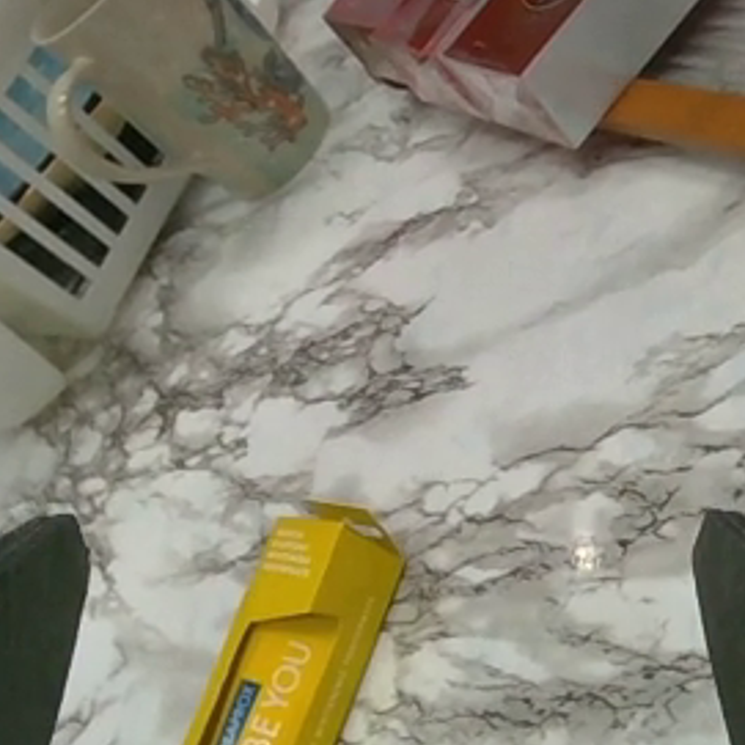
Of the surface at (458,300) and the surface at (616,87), the surface at (458,300) is lower.
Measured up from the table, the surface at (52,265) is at 53 millimetres.
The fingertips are 173 millimetres off the table.
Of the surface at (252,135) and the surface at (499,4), the surface at (499,4) is higher.
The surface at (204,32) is 91 millimetres above the table.
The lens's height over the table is 274 millimetres.
